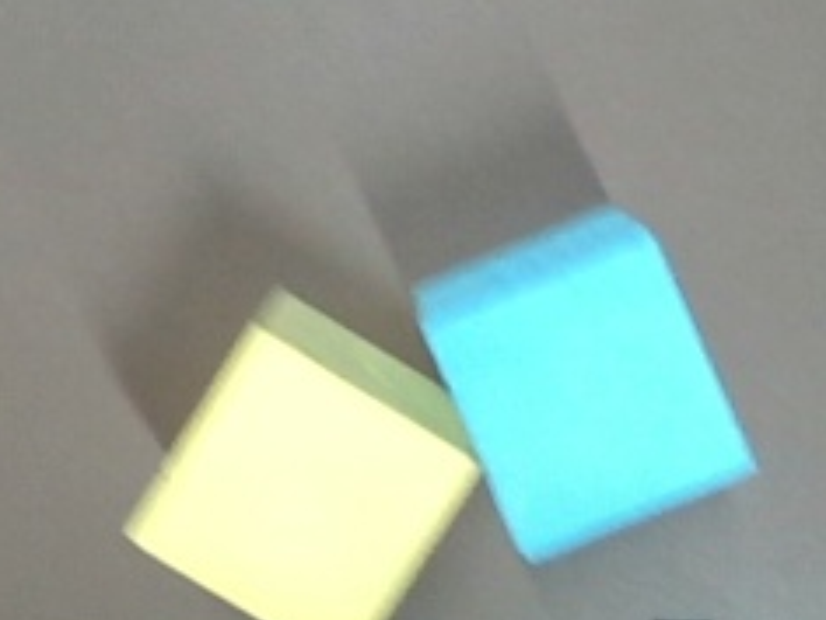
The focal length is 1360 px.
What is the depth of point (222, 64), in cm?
37.5
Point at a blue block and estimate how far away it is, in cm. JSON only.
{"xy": [561, 338], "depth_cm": 31.4}
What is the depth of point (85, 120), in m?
0.377
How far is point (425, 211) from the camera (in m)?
0.376
